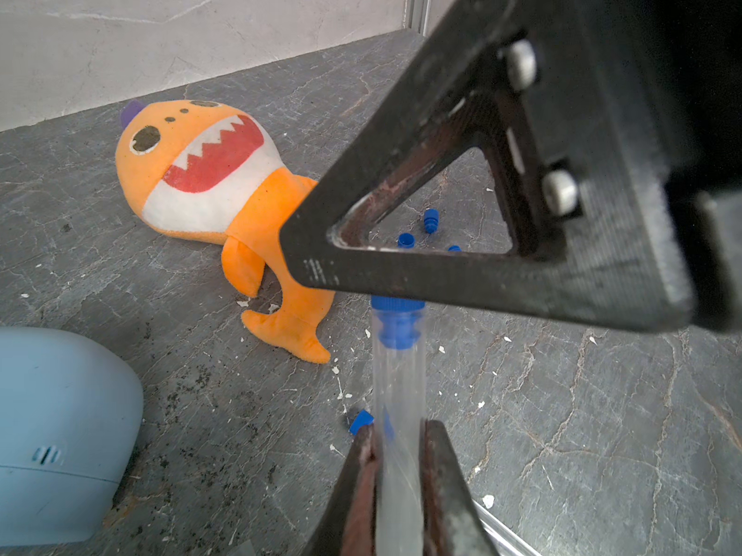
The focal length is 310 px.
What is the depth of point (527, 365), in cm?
26.0
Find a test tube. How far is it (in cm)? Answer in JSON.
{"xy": [397, 316], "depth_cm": 8.3}
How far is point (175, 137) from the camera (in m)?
0.225
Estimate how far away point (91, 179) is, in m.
0.311
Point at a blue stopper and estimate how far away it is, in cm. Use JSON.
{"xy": [434, 226], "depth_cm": 32.1}
